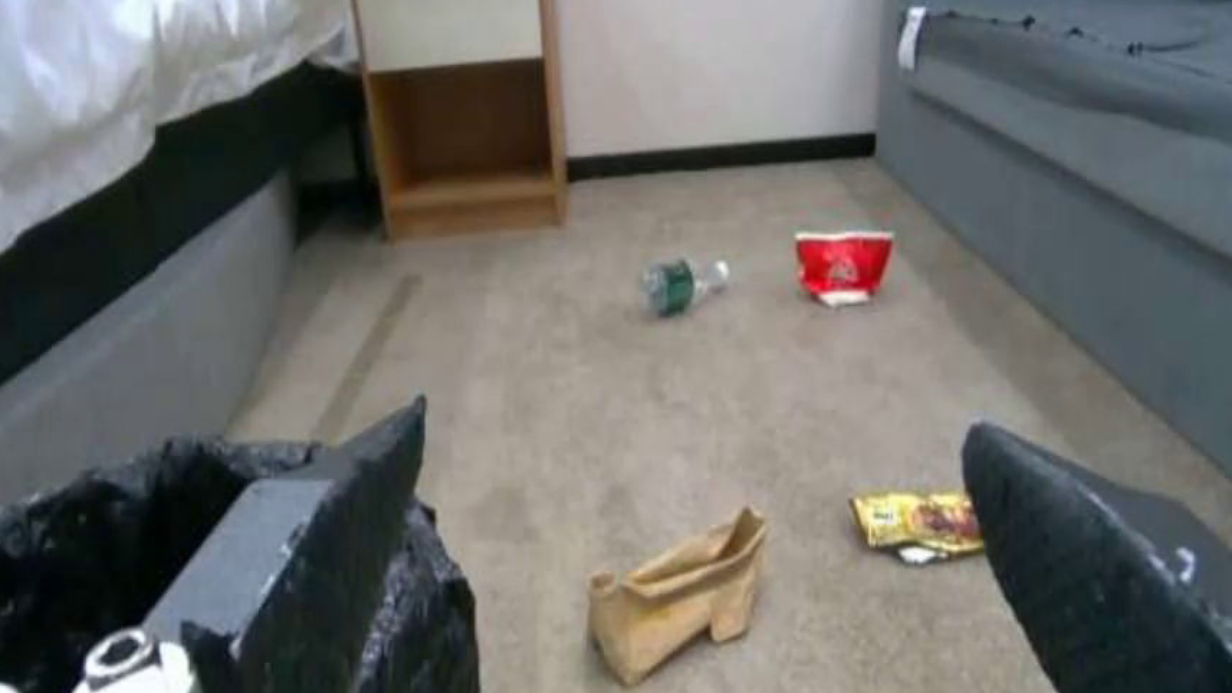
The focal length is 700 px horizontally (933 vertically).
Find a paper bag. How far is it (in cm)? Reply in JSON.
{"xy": [680, 594], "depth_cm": 63.3}
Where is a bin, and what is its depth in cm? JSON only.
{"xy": [78, 561], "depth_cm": 34.9}
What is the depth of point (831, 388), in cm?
96.6
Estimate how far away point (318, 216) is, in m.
1.740
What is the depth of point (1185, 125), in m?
0.754
